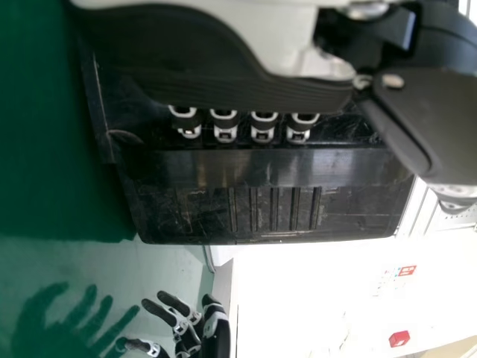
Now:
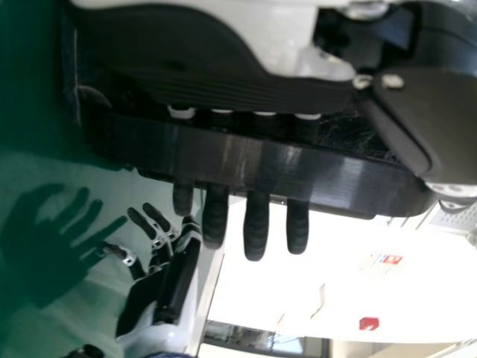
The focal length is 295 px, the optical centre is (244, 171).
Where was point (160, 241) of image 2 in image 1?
[182, 326]
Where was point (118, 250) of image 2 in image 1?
[140, 344]
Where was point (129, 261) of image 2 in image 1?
[153, 352]
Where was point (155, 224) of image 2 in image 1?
[171, 309]
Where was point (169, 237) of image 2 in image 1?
[190, 321]
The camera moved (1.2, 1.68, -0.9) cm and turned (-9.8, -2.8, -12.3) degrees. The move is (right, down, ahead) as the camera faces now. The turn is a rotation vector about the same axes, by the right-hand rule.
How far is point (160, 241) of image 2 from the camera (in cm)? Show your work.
Same point in image 1: (182, 326)
Lens distortion: too large to triangulate
Depth ≈ 25.4 cm
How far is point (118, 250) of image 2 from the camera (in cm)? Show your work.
Same point in image 1: (140, 344)
Lens distortion: too large to triangulate
Depth ≈ 25.5 cm
